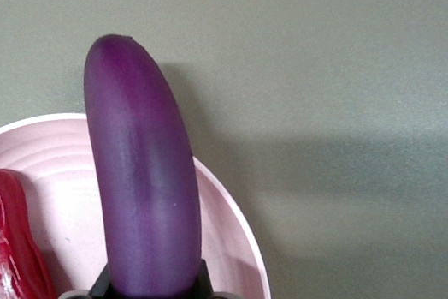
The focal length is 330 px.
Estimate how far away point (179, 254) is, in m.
0.109
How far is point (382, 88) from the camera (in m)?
0.165
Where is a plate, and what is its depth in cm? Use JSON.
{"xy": [48, 146], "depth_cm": 17.5}
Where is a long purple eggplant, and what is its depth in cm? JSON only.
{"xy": [138, 136], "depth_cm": 10.4}
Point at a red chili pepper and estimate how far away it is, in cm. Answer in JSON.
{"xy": [6, 269], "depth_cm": 15.6}
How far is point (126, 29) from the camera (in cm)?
18.2
